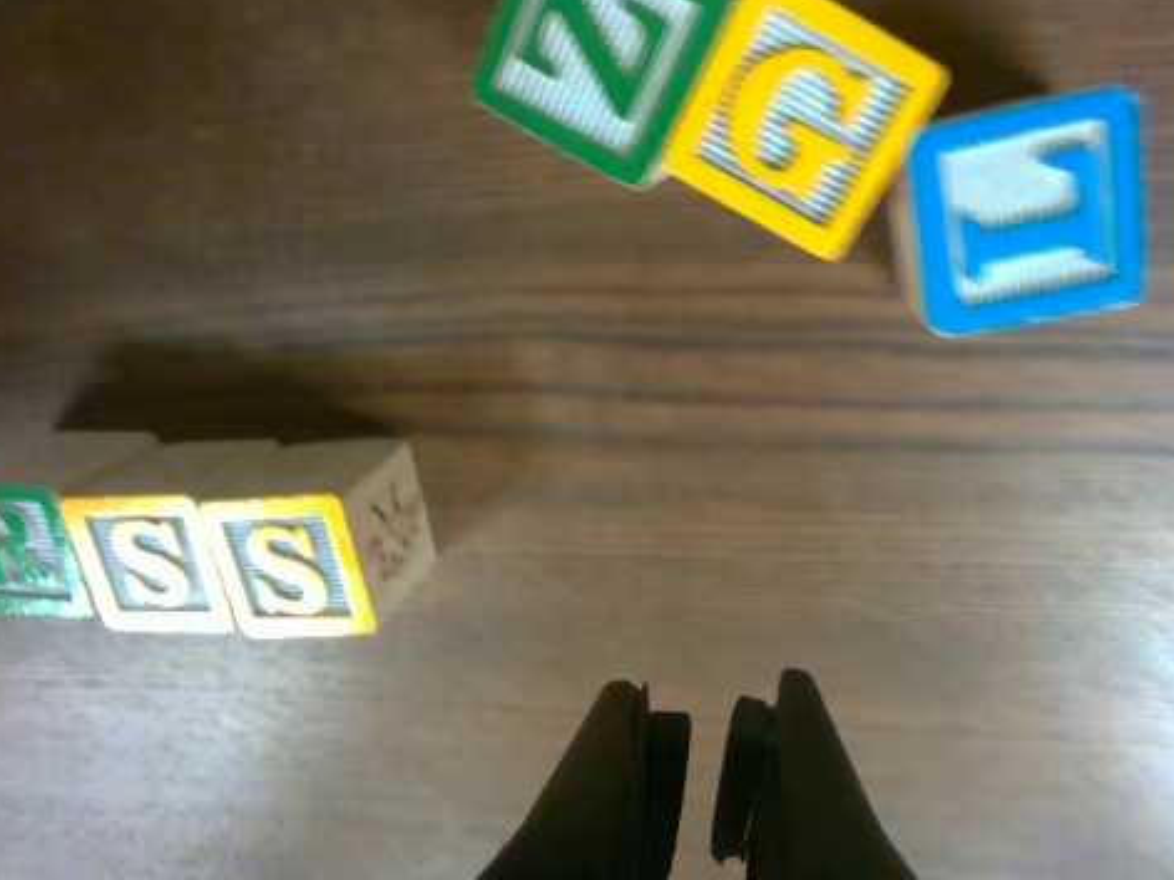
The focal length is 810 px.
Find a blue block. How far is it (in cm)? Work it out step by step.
Position in the image: (1023, 200)
Edges: (1006, 108), (1042, 319)
Size in pixels = √((1042 - 1006)² + (319 - 108)²) = 214 px
Actual size ≈ 3.0 cm
Distance from the camera = focal length · actual size / size in pixels = 810 · 3.0 / 214 = 11.4 cm
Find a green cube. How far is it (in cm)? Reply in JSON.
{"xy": [598, 48], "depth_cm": 11.5}
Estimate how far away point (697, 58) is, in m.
0.114
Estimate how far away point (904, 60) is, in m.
0.110
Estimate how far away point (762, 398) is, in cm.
16.1
